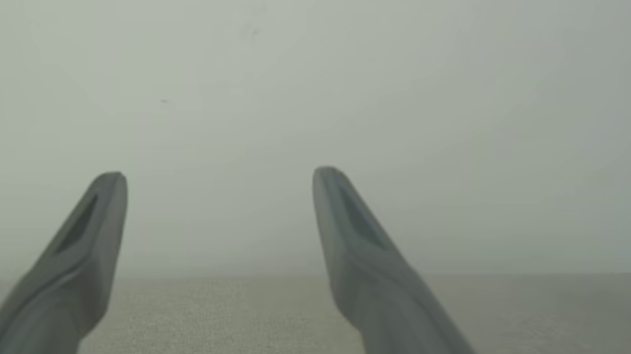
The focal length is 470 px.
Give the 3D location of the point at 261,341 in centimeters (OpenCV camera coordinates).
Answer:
(-4.5, 13.6, 39.8)

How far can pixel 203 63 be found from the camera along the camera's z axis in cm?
57.4

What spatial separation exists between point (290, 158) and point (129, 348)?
338mm

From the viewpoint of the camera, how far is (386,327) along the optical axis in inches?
2.87

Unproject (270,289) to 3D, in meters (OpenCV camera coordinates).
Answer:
(-0.046, 0.113, 0.484)

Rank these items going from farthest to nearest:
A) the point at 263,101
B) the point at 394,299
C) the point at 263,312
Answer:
the point at 263,101, the point at 263,312, the point at 394,299

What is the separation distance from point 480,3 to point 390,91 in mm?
157

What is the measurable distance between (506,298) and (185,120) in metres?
0.41

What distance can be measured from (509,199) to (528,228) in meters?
0.06

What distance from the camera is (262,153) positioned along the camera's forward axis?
2.069 ft

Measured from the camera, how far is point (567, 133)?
719 millimetres

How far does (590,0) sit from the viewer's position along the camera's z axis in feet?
2.16

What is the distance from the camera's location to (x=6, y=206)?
22.90 inches

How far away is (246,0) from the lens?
56.1 centimetres

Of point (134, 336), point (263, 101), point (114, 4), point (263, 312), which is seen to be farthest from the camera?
point (263, 101)

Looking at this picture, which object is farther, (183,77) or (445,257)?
(445,257)

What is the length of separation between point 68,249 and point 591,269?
88.3 centimetres

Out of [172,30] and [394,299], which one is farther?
[172,30]

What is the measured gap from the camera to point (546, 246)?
0.78 m

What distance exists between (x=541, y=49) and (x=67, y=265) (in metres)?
0.71

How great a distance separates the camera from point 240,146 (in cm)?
62.1

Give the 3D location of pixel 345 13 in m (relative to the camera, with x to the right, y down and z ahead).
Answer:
(0.037, -0.205, 0.593)

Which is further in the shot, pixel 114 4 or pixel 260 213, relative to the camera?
pixel 260 213
